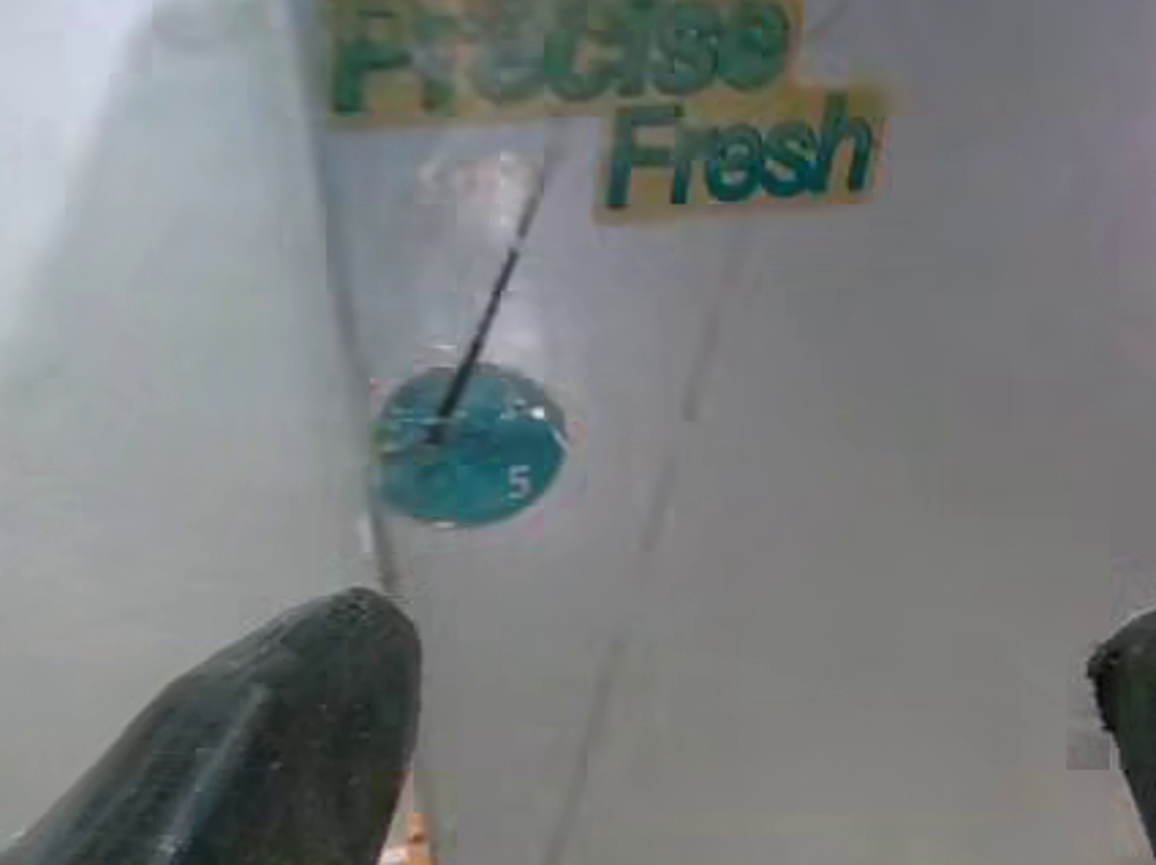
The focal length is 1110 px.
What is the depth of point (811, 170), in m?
0.433
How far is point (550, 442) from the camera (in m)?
0.452
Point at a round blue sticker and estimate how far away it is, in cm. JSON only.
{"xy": [471, 447], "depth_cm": 44.4}
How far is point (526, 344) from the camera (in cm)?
43.2
